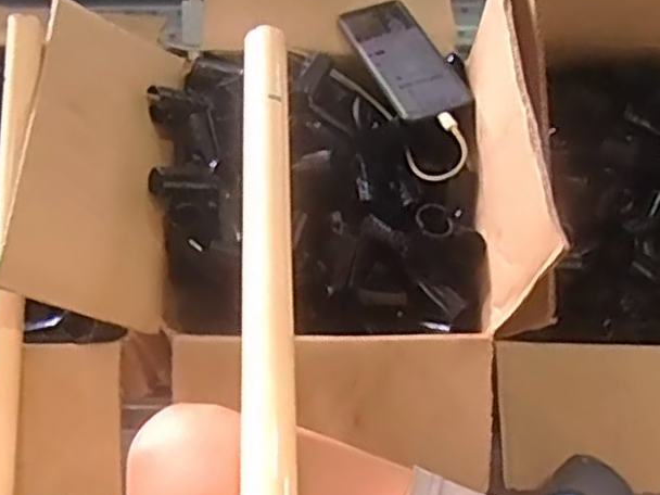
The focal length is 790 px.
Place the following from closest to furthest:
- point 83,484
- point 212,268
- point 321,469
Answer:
point 321,469, point 83,484, point 212,268

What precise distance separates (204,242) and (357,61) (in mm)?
244

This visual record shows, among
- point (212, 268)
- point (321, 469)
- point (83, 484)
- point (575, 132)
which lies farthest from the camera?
point (575, 132)

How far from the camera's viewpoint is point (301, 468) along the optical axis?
1.322 ft

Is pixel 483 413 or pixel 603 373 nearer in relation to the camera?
pixel 483 413

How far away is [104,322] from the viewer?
0.629 metres

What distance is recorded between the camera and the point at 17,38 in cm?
64.3

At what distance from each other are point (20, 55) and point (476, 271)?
42.4 cm

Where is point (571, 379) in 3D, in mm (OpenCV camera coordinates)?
(222, 121, 727)

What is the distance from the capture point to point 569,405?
72.1 cm

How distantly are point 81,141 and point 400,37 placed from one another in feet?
1.086

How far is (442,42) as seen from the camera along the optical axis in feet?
2.661

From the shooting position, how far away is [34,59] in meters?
0.643

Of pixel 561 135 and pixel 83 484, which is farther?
pixel 561 135

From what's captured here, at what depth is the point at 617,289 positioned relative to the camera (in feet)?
2.618

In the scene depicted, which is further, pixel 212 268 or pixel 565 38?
pixel 565 38

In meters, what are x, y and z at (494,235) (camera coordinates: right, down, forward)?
(0.140, -0.010, 0.675)

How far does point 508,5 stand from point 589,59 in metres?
0.212

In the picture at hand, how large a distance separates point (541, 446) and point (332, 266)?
249 mm

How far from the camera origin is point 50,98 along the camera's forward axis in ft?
2.110

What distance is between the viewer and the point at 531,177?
59.2cm

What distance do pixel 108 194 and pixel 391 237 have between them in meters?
0.256

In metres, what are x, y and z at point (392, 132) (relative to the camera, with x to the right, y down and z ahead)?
(0.061, -0.112, 0.775)
